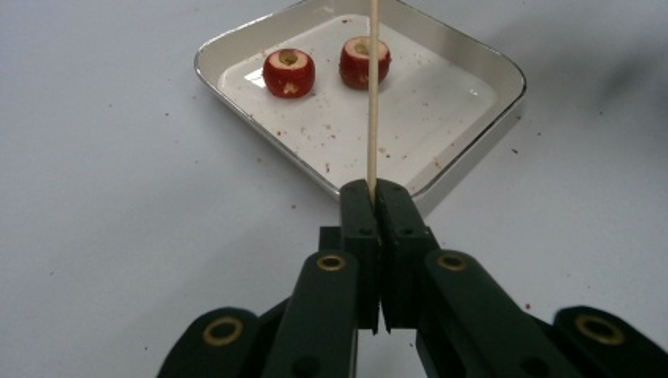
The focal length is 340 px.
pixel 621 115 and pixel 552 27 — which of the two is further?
pixel 552 27

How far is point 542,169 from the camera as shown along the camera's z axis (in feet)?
0.60

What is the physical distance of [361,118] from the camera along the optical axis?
190 millimetres

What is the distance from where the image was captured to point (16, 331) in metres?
0.12

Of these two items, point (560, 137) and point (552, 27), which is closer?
point (560, 137)

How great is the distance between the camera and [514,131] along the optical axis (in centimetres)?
19.9

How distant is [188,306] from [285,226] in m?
0.05

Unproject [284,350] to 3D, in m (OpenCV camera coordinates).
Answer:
(-0.007, 0.023, 0.049)

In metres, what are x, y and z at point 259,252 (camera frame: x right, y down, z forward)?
(-0.032, 0.027, 0.144)

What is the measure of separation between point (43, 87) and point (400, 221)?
222 mm

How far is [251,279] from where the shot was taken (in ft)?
0.45

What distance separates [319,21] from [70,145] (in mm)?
172

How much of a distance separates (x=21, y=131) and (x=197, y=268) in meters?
0.13

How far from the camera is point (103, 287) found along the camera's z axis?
13.2 centimetres

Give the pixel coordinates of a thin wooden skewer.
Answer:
[374, 95]

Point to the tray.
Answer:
[473, 148]

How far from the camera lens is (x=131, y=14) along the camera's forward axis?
23.9 cm

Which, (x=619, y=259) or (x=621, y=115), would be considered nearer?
(x=619, y=259)

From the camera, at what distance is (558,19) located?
0.918ft
